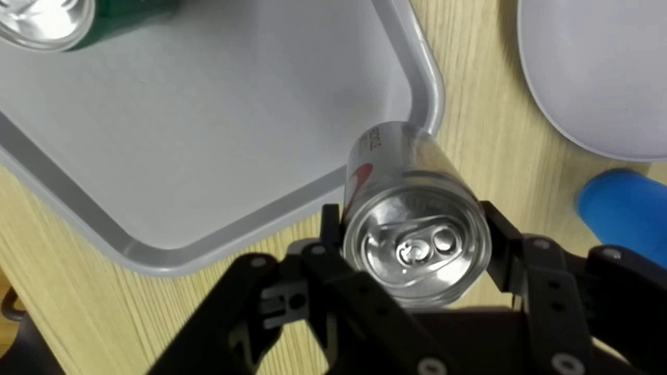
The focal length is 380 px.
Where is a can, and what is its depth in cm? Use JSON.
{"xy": [418, 236], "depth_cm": 14.0}
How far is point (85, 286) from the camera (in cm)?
36.0
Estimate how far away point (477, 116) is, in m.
0.293
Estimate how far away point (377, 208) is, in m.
0.139
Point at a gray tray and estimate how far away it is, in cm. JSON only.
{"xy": [181, 128], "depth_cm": 28.6}
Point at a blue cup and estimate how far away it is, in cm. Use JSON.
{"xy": [621, 206], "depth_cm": 28.8}
